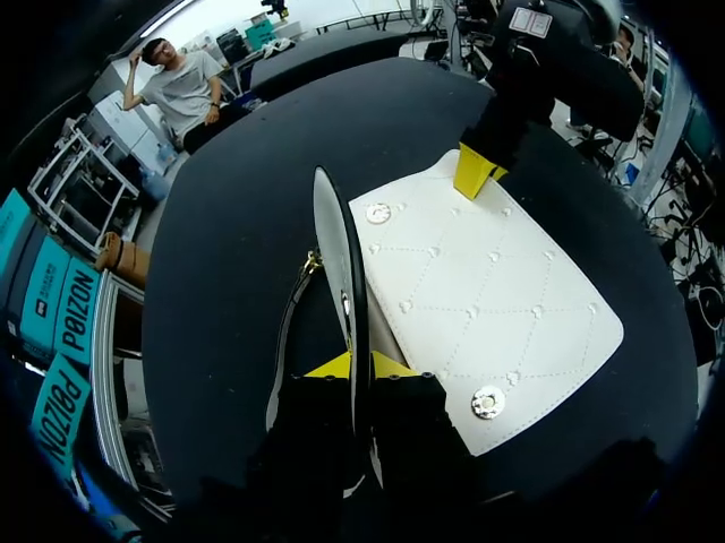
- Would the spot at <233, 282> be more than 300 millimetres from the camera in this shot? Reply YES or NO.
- NO
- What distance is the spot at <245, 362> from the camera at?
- 189 millimetres
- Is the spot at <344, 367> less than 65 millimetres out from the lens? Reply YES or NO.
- NO
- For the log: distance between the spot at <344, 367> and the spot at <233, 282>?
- 189 millimetres
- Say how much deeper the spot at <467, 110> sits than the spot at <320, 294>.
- 72 millimetres
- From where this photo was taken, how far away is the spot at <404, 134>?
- 271 millimetres
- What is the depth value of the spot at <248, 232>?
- 260 millimetres
